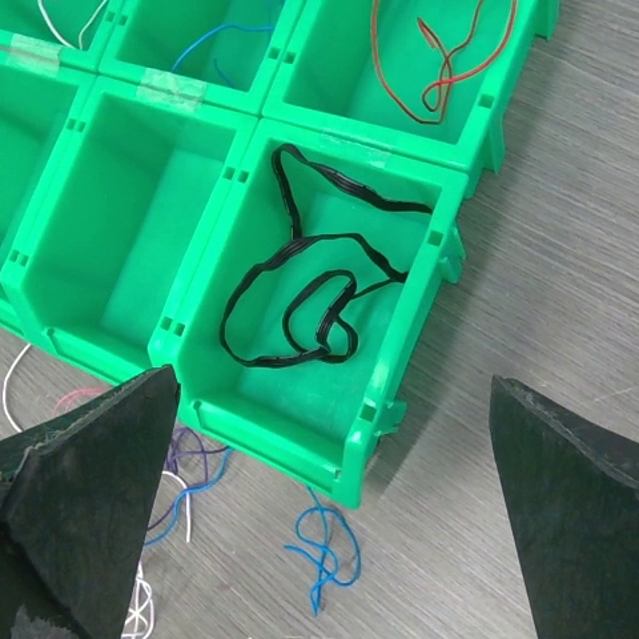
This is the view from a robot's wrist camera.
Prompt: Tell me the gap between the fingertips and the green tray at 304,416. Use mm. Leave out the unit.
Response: 217

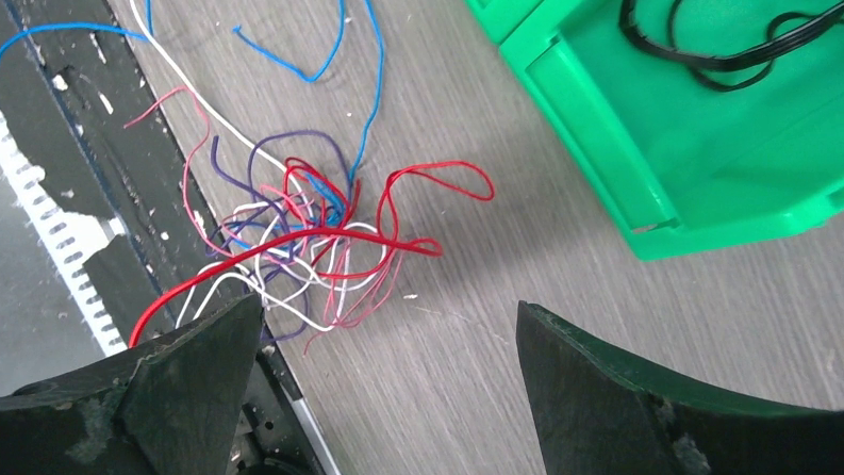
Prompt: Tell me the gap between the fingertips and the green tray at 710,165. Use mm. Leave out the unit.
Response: 188

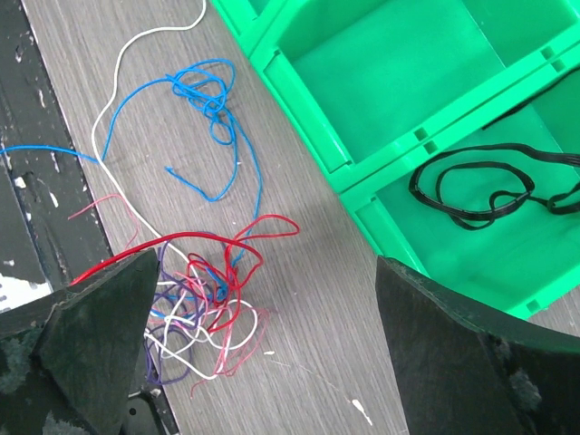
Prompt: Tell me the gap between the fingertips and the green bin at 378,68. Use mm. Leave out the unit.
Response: 230

